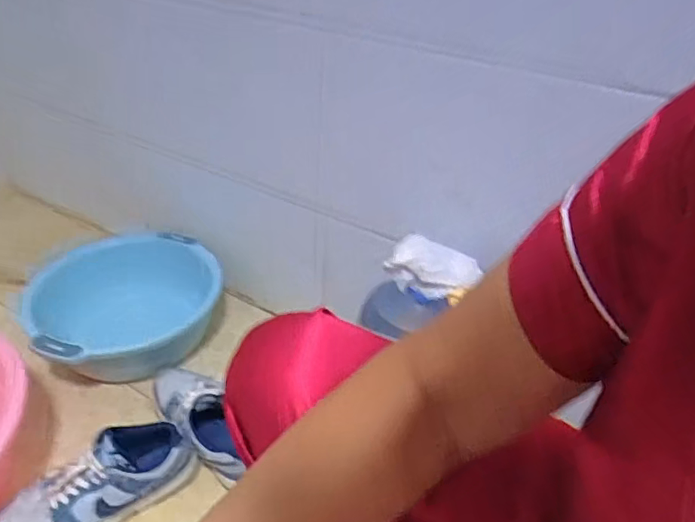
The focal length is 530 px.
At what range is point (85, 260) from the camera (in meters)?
1.106

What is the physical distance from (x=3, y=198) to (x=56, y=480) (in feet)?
2.839

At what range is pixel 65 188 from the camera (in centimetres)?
133.2

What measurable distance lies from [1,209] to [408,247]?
1.146 metres

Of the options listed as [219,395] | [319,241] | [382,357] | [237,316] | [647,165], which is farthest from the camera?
[237,316]

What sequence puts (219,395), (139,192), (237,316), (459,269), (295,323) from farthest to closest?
(139,192)
(237,316)
(219,395)
(459,269)
(295,323)

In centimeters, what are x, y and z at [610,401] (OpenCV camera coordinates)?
(12.8, 6.8, 25.6)

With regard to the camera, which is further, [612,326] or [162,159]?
[162,159]

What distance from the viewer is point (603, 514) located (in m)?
0.270

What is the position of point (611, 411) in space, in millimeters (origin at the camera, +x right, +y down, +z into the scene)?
(128, 73, 256)

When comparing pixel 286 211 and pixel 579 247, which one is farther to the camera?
pixel 286 211

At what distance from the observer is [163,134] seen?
1115mm

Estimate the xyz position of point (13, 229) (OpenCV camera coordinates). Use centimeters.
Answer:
(-86.3, -8.1, 136.2)

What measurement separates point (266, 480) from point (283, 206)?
760 millimetres

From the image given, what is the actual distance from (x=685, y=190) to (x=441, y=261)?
0.493 metres

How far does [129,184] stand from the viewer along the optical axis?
131.3 centimetres

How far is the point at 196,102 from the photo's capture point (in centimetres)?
98.6

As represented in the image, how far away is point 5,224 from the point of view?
1.348m

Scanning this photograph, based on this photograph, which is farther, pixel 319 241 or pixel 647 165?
pixel 319 241

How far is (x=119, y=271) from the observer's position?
1119mm

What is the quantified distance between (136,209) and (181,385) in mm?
678

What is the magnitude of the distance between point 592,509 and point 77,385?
0.981 m

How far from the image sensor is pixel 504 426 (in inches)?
12.32
